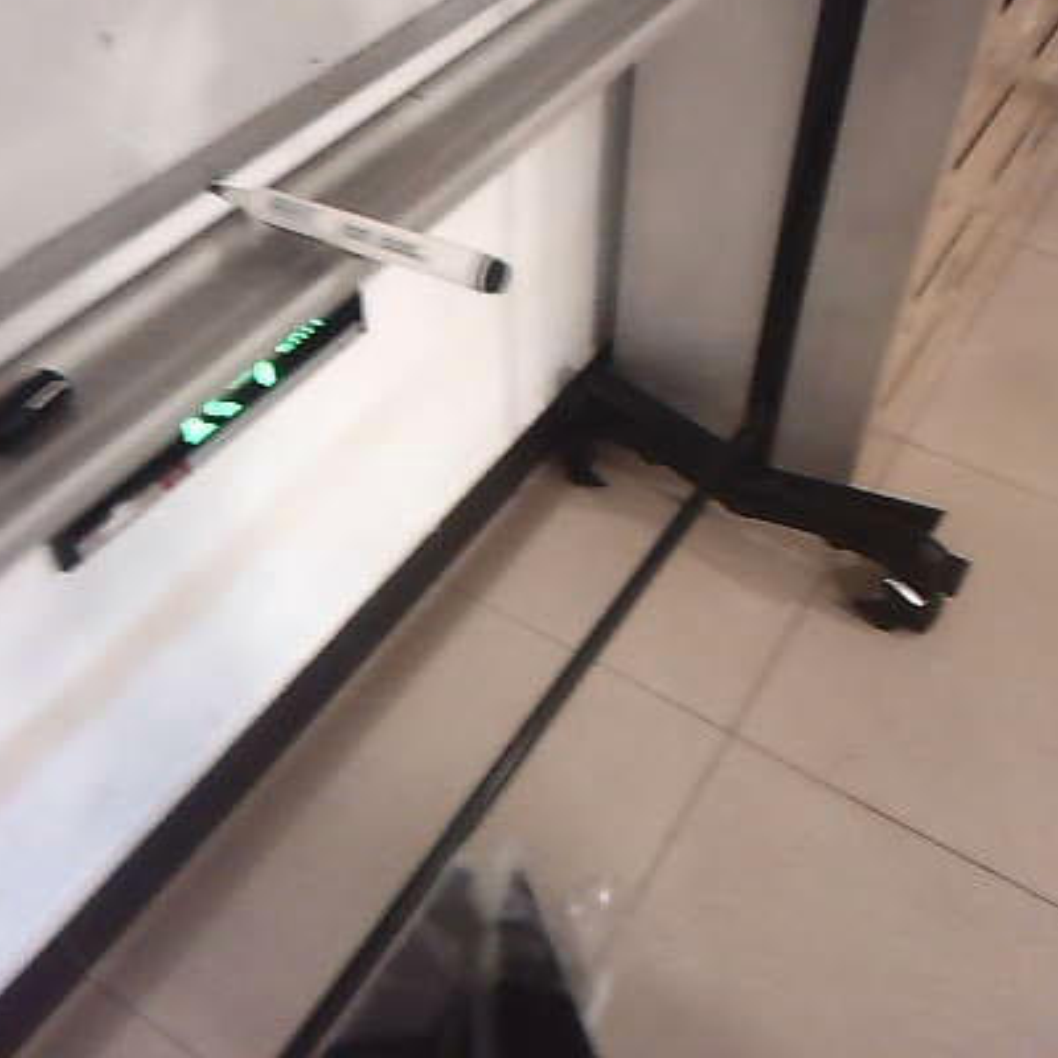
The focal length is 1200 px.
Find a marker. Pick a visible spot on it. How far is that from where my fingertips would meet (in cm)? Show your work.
Where the fingertips would meet: pixel (476, 907), depth ≈ 9.5 cm
Marker: pixel (334, 226), depth ≈ 48.3 cm
Ahead = object depth - fingertip depth = 48.3 - 9.5 = 38.8 cm
Right of the fingertips ≈ -9.5 cm
Down from the fingertips ≈ -11.9 cm
Distance = √(ahead² + right² + down²) = √(38.8² + (-9.5)² + (-11.9)²) = 41.7 cm
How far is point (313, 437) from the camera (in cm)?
119.2
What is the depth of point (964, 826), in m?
1.368
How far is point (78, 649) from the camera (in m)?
1.003
